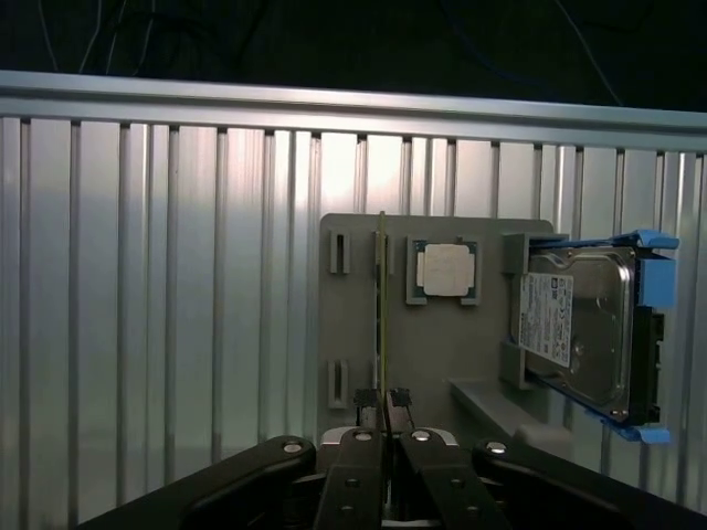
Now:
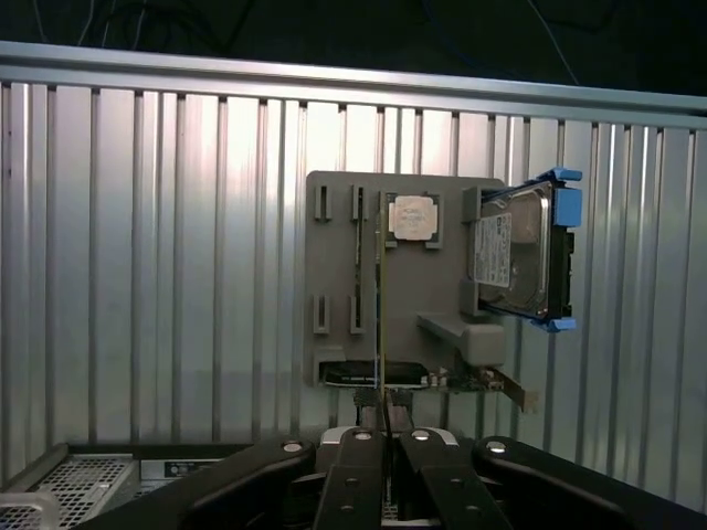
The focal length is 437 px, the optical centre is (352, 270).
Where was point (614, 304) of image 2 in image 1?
[682, 365]
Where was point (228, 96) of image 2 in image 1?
[228, 127]
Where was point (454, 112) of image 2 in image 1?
[494, 141]
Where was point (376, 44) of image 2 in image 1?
[394, 51]
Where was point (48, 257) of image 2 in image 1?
[21, 315]
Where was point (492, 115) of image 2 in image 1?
[538, 144]
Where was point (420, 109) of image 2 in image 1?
[453, 139]
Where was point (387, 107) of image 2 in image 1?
[414, 137]
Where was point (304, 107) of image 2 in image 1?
[317, 138]
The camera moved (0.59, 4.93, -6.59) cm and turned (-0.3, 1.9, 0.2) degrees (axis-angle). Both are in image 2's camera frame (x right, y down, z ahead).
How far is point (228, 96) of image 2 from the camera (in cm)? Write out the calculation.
Match in image 1: (228, 127)
Lens distortion: small
Corrected for the turn = (228, 127) rotated by (0.3, -1.9, -0.2) degrees = (211, 123)
Parallax in y = 123 − 96 = 27 px
Pixels from centre = 123 − 270 = -147 px
Depth = (focal length × move down − pixels from centre × move ahead) ÷ parallax = (437 × 4.93 − (-147) × (-6.59)) ÷ 27 = (2154.41 − 968.73) ÷ 27 = 1185.68 ÷ 27 = 43.9 cm
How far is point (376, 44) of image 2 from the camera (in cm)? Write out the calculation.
Match in image 1: (394, 51)
Lens distortion: small
Corrected for the turn = (394, 51) rotated by (0.3, -1.9, -0.2) degrees = (379, 49)
Parallax in y = 49 − 44 = 5 px, too small to triangulate
Estimated depth ≈ 128.8 cm
